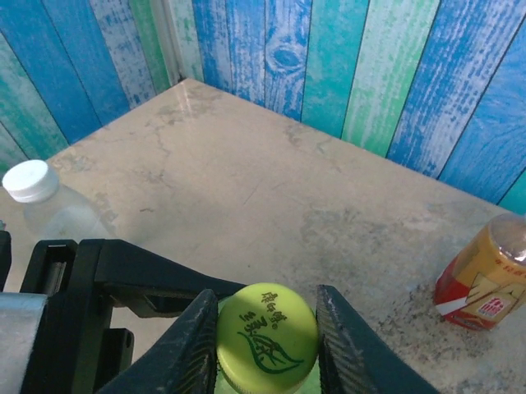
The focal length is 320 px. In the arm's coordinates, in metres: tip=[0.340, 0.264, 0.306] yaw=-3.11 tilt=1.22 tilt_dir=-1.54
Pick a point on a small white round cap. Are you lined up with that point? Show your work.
Small white round cap: pixel (32, 181)
Going straight down, the gripper lands at: (268, 304)
Gap right in the image: about -0.210 m
Gap up in the image: about 0.158 m
Image right, in the arm's axes = (cos(yaw), sin(yaw)) = (cos(-3.11), sin(-3.11)) = (-1.000, -0.032)
Image up, in the arm's axes = (-sin(yaw), cos(yaw)) = (0.032, -1.000)
Move = gap right * image right + gap up * image up = -0.210 * (-1.000, -0.032) + 0.158 * (0.032, -1.000) = (0.215, -0.151) m
New position = tip + move = (0.340, 0.264) + (0.215, -0.151) = (0.555, 0.113) m
Length of the move = sqrt(0.215^2 + (-0.151)^2) = 0.263 m
Lined up (within 0.02 m)? 0.263 >= 0.02, so no
